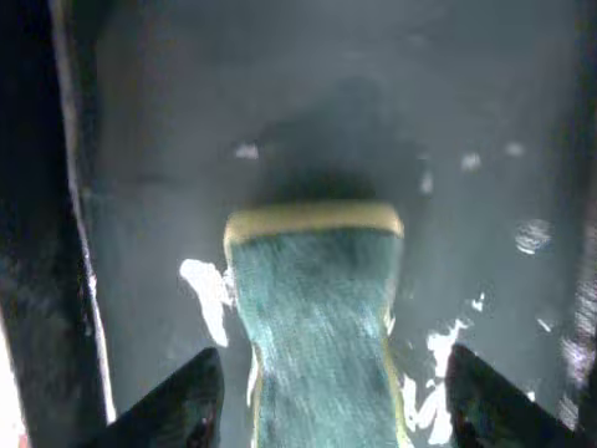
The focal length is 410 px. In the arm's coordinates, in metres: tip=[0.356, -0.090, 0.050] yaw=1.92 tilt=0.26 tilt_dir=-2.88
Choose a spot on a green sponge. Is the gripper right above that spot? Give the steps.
Green sponge: pixel (317, 324)
Where the gripper would land: (332, 327)
Gap right in the picture ≈ -0.004 m
Gap up in the picture ≈ 0.000 m
Picture right, in the arm's axes = (cos(yaw), sin(yaw)) = (cos(1.92), sin(1.92)) = (-0.342, 0.940)
Picture up, in the arm's axes = (-sin(yaw), cos(yaw)) = (-0.940, -0.342)
Move = gap right · picture right + gap up · picture up = -0.004 · (-0.342, 0.940) + 0.000 · (-0.940, -0.342) = (0.001, -0.004) m
Goal = tip + move = (0.356, -0.090) + (0.001, -0.004) = (0.357, -0.094) m
Length of the move = √(0.001² + (-0.004)²) = 0.004 m
Lined up (within 0.02 m)? 0.004 < 0.02, so yes
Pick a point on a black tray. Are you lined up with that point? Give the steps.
Black tray: pixel (312, 100)
Where the gripper would land: (332, 327)
Gap right in the picture ≈ -0.007 m
Gap up in the picture ≈ 0.065 m
Picture right, in the arm's axes = (cos(yaw), sin(yaw)) = (cos(1.92), sin(1.92)) = (-0.342, 0.940)
Picture up, in the arm's axes = (-sin(yaw), cos(yaw)) = (-0.940, -0.342)
Move = gap right · picture right + gap up · picture up = -0.007 · (-0.342, 0.940) + 0.065 · (-0.940, -0.342) = (-0.059, -0.029) m
Goal = tip + move = (0.356, -0.090) + (-0.059, -0.029) = (0.297, -0.119) m
Length of the move = √((-0.059)² + (-0.029)²) = 0.066 m
Lined up (within 0.02 m)? 0.066 ≥ 0.02, so no
